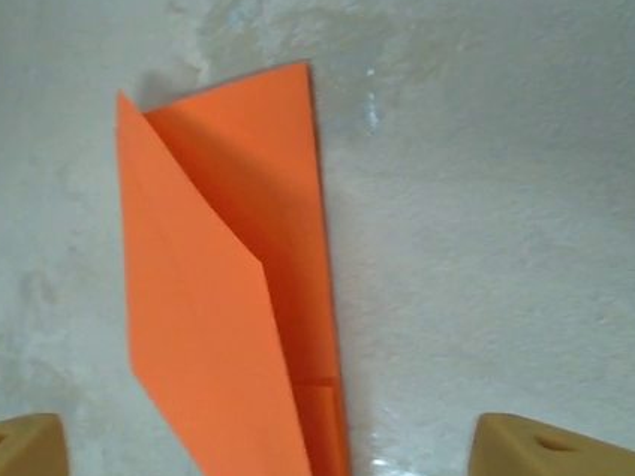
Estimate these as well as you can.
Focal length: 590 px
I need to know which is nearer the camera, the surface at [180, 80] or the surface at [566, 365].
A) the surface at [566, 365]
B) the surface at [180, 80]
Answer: A
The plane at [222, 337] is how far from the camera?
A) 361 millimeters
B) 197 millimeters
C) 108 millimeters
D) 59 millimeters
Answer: B
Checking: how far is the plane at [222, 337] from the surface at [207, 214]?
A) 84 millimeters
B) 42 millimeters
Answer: B
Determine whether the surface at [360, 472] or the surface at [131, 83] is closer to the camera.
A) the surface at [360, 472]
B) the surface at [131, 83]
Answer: A
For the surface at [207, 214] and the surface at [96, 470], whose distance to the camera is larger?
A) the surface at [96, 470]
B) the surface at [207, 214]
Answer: A
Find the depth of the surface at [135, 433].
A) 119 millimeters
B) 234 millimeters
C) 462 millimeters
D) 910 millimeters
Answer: B
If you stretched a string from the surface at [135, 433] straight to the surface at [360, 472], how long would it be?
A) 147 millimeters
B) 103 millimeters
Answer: B
